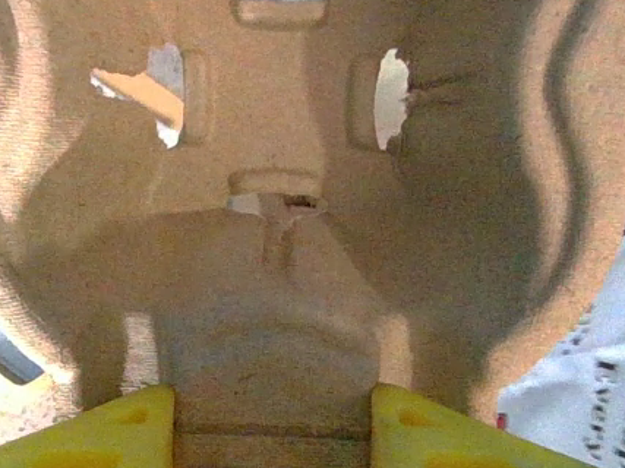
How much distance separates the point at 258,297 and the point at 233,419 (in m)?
0.019

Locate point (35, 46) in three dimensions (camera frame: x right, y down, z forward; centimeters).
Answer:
(-4.3, -2.9, 8.3)

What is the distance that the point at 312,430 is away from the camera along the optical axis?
0.287ft

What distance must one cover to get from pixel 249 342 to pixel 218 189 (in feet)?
0.150

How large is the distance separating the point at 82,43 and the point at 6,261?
0.039m

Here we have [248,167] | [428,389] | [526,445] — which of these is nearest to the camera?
[526,445]

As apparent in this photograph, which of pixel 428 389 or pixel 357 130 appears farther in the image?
pixel 357 130

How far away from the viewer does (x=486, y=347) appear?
0.090 metres

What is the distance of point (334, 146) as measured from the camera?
0.127 metres

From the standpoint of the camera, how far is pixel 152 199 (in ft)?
0.376

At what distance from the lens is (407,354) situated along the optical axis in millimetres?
97

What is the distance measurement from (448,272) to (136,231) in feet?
0.190

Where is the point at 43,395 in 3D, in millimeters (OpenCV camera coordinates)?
(-177, 107, 364)

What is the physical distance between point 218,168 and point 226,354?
5.0 centimetres

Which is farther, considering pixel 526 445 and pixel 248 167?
pixel 248 167

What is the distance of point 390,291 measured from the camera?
10.3 centimetres

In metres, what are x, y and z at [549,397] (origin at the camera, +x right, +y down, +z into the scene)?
(0.121, 0.084, 0.307)

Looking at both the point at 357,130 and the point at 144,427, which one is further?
the point at 357,130

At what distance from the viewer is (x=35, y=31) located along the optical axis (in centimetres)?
8.3

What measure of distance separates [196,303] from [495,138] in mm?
56

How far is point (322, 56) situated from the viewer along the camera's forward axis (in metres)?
0.126

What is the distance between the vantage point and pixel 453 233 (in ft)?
0.345

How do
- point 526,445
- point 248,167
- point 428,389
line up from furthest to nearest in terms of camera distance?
point 248,167 → point 428,389 → point 526,445
